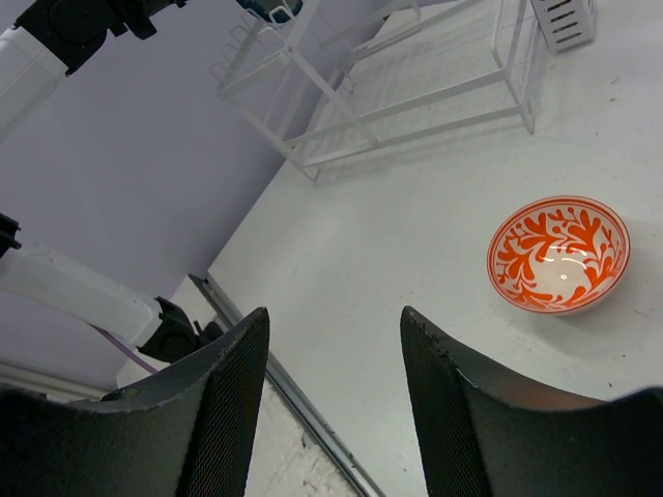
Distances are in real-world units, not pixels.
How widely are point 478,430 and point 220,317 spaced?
0.709 meters

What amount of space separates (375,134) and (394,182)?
0.133 meters

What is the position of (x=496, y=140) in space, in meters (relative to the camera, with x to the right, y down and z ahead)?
(0.203, -0.148, 0.523)

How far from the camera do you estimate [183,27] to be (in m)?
0.722

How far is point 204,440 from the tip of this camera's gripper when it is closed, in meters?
0.081

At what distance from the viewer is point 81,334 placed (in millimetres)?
807

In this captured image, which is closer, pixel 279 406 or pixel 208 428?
pixel 208 428

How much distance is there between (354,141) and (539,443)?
71.8cm

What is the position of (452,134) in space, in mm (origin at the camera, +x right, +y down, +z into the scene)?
(161, -173, 582)

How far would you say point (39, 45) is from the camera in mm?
381

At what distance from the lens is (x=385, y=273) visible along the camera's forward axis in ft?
1.760

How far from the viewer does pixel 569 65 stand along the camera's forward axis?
0.504 meters

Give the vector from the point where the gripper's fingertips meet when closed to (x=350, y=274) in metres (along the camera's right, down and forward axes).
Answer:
(0.017, 0.010, 0.429)

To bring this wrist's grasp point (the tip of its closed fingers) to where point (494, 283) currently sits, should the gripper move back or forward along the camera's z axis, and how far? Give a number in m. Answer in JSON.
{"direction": "forward", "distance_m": 0.215}

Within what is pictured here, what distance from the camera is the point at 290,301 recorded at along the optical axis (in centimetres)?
63.6

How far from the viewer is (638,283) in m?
0.346

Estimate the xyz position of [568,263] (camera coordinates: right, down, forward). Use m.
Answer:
(0.213, 0.008, 0.377)

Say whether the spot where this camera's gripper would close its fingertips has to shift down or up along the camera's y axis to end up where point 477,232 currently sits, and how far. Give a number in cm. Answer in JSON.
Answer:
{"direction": "up", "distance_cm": 4.4}

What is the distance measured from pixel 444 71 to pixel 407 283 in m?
0.379

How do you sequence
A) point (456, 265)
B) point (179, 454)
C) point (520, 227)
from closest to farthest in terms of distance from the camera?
point (179, 454), point (520, 227), point (456, 265)

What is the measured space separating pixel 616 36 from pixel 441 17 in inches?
11.20

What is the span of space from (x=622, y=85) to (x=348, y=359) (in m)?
0.443

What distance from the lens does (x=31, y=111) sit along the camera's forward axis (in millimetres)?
405

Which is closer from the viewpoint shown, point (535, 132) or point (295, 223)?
point (535, 132)

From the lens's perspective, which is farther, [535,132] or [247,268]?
[247,268]

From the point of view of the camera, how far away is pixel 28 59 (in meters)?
0.381

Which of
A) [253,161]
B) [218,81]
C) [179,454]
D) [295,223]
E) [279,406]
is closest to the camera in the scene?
[179,454]
